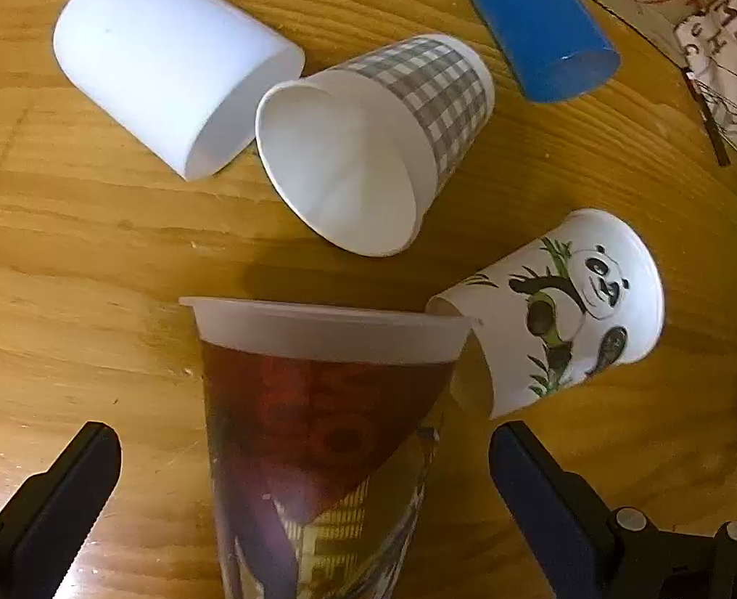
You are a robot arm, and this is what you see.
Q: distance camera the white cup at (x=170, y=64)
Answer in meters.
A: About 0.118 m.
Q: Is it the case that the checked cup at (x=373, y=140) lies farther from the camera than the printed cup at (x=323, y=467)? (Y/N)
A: Y
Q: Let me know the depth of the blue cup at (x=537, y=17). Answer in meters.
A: Depth: 0.196 m.
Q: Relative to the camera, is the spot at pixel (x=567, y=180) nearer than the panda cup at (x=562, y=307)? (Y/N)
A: N
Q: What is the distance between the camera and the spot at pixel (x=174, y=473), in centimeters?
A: 14.7 cm from the camera.
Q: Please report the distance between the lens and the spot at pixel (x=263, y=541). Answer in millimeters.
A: Depth: 99 mm.
